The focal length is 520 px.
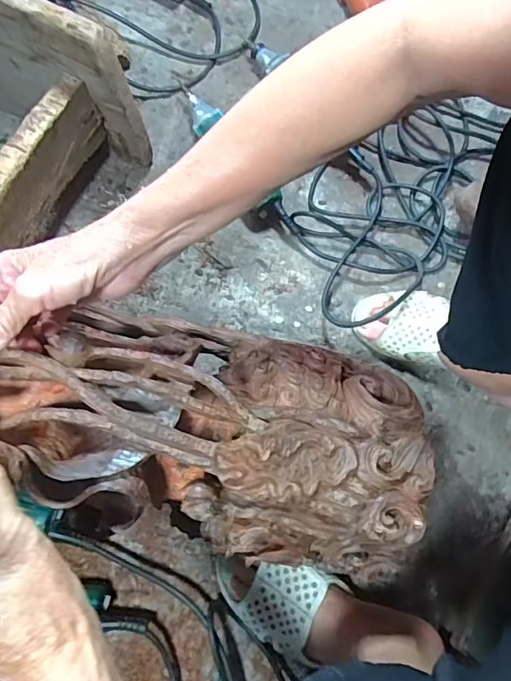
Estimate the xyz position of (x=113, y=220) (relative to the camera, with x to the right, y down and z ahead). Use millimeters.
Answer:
(-93, -79, 342)

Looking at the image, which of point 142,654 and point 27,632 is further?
point 142,654

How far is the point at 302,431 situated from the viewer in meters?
0.391

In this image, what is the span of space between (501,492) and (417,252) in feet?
1.025

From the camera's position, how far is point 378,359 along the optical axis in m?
0.634

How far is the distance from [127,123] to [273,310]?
0.286 meters

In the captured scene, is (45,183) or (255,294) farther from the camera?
(255,294)

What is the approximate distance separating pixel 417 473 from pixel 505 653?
0.127 meters

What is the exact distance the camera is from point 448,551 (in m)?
0.578

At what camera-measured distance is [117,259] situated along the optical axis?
34.3 centimetres

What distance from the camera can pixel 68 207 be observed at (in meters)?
0.708

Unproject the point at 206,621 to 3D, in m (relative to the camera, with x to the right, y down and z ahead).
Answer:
(-0.047, 0.276, 0.532)

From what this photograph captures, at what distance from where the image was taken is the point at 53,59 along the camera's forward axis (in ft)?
1.804

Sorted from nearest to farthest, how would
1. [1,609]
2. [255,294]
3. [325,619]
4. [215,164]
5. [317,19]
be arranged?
[1,609]
[215,164]
[325,619]
[255,294]
[317,19]

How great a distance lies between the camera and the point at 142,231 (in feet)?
1.122

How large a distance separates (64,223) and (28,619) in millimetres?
549

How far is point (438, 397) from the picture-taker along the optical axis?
62.1cm

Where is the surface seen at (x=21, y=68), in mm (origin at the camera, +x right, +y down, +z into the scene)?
(-270, -317, 599)

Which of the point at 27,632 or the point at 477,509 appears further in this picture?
the point at 477,509

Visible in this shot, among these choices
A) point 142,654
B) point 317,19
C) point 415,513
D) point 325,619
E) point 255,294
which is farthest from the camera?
point 317,19

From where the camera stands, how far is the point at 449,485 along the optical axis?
23.27 inches

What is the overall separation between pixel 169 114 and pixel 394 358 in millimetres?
472

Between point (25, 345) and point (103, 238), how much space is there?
0.105 m
